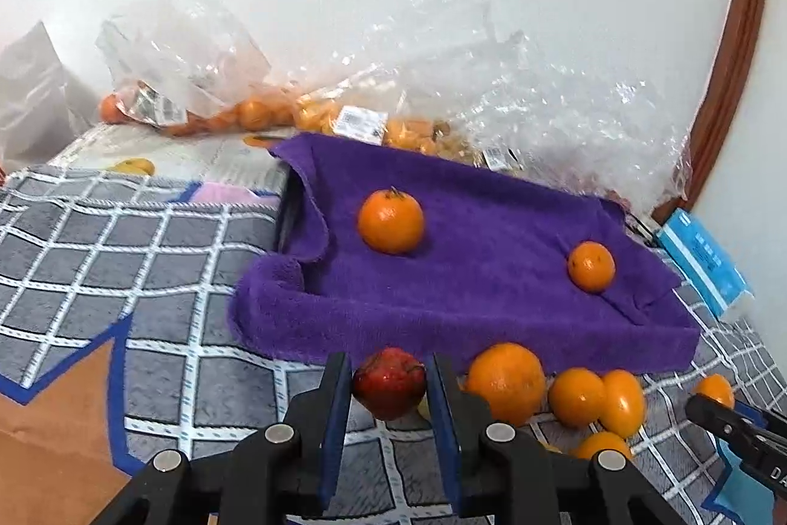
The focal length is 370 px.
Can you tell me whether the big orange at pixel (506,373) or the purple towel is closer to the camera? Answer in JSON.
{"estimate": "big orange"}
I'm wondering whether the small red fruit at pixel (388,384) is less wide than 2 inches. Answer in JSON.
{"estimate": true}
